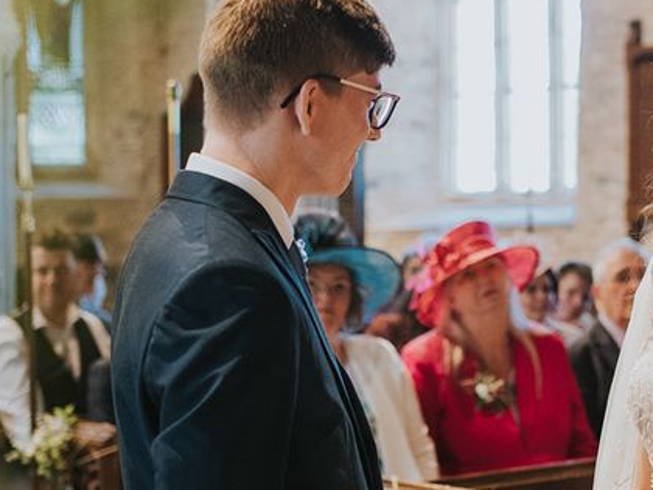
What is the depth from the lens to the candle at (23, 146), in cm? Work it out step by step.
Opposite edges: (24, 112), (25, 190)
Real size across the view: about 28.1 cm
Apparent size = sqrt((25 - 24)^2 + (190 - 112)^2) = 78 px
Focal length: about 1550 px
Depth = focal length * real size / apparent size = 1550 * 28.1 / 78 = 558.4 cm
